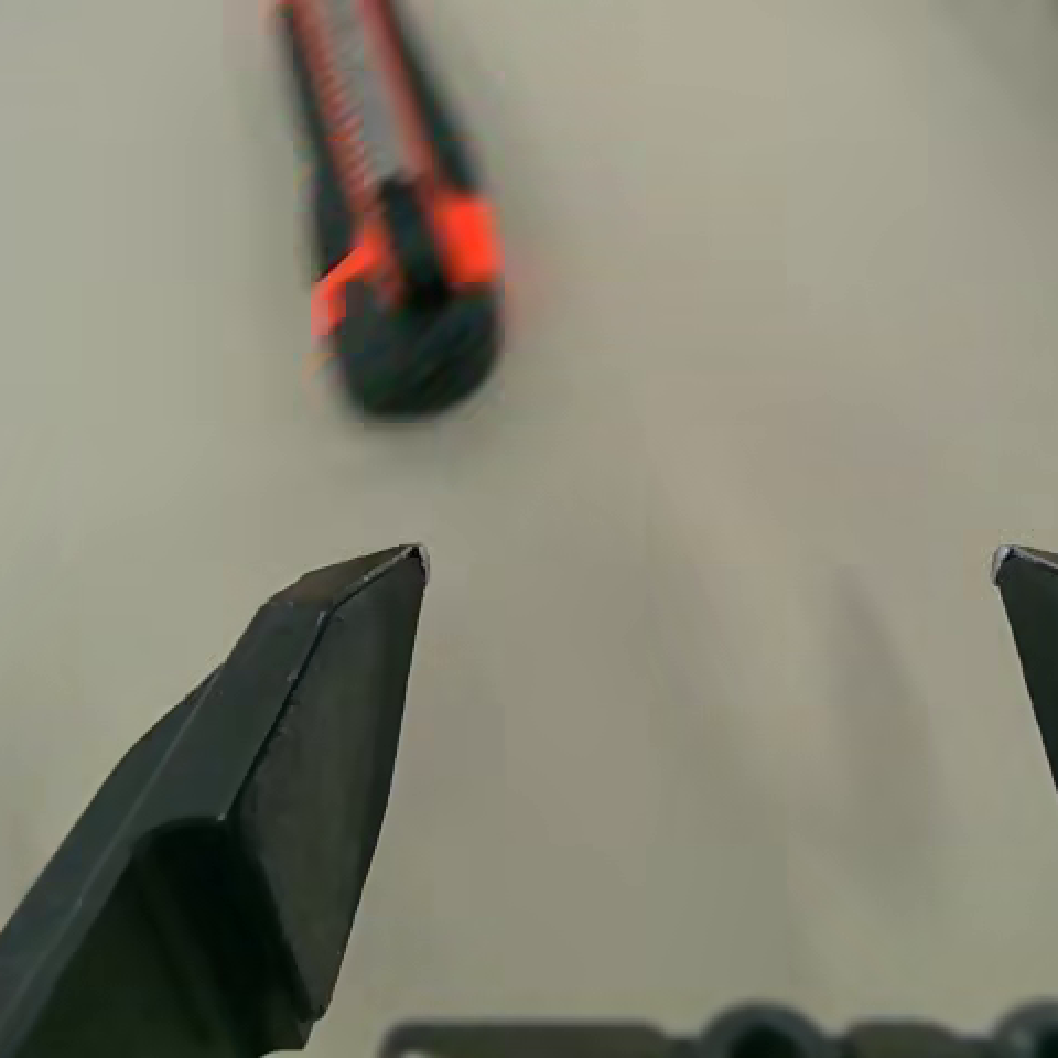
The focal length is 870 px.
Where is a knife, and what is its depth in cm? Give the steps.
Location: (389, 223)
Opposite edges: (312, 212), (479, 193)
Apparent span = √((479 - 312)² + (212 - 193)²) = 168 px
Actual span ≈ 3.4 cm
Depth = focal length · actual span / apparent span = 870 · 3.4 / 168 = 17.6 cm
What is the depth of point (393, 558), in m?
0.09
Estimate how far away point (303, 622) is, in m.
0.07
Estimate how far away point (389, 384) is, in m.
0.17
